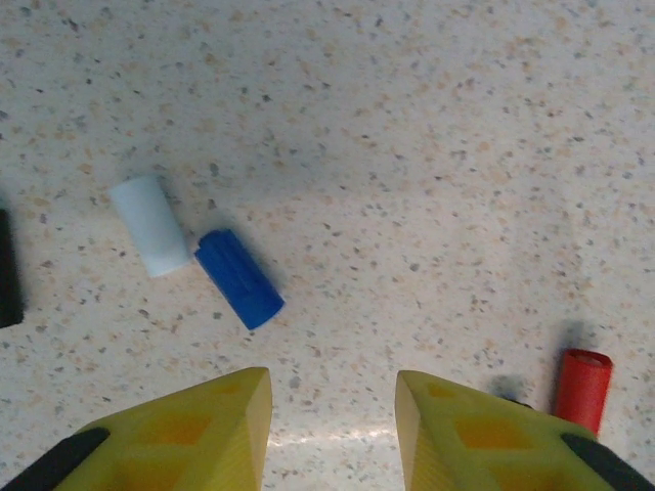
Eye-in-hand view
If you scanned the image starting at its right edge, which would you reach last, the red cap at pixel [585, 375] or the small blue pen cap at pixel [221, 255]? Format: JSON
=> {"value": "the small blue pen cap"}
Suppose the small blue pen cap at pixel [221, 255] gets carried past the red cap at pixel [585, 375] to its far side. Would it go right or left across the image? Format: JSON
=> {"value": "right"}
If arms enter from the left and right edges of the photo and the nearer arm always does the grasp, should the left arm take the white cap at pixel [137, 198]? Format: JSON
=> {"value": "yes"}
